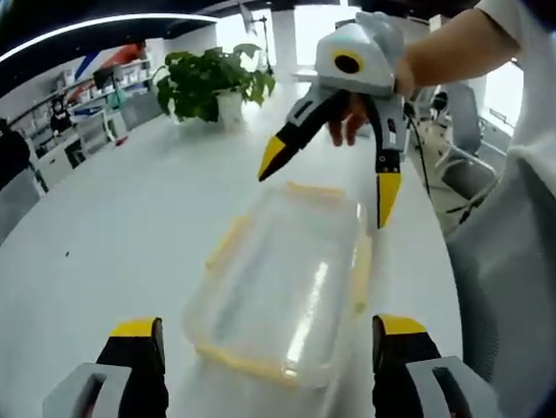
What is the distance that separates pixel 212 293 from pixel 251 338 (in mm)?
66

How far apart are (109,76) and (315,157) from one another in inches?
151.84

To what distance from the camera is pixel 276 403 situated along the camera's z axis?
0.398 feet

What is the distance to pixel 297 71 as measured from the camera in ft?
14.661

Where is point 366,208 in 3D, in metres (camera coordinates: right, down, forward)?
(0.131, -0.002, 0.304)

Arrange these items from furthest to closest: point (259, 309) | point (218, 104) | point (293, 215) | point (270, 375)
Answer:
point (218, 104) → point (293, 215) → point (259, 309) → point (270, 375)

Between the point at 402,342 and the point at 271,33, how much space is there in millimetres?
5883

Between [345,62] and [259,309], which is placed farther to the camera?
[259,309]

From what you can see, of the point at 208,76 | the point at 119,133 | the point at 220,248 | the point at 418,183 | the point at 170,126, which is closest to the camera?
the point at 220,248

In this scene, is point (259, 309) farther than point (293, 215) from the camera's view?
No

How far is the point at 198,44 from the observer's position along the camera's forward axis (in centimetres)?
415.2

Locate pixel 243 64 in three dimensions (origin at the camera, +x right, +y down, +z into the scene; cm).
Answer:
(-9.6, -43.2, 53.8)

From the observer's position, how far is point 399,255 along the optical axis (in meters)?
0.234

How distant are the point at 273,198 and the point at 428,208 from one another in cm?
26.1

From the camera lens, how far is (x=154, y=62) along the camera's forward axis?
3.914 m

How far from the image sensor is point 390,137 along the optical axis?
172mm

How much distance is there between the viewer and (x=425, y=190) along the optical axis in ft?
1.110

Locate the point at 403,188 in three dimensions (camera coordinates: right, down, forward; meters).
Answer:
(0.228, -0.040, 0.345)

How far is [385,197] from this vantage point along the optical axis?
0.168 meters

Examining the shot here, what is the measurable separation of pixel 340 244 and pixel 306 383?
0.165 metres

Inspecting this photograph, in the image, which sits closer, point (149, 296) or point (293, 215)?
point (149, 296)

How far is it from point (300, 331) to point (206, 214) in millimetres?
212

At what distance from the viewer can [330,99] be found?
0.658ft
